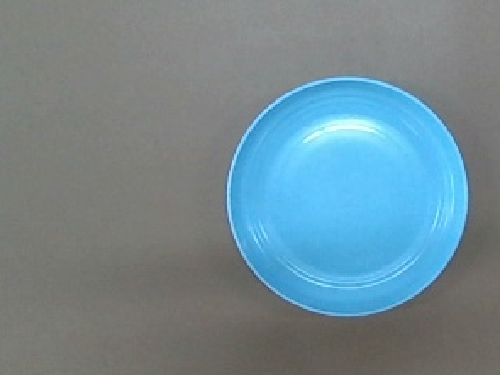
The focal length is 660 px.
the blue plate - width - 20 cm
the blue plate depth (from camera) - 56 cm
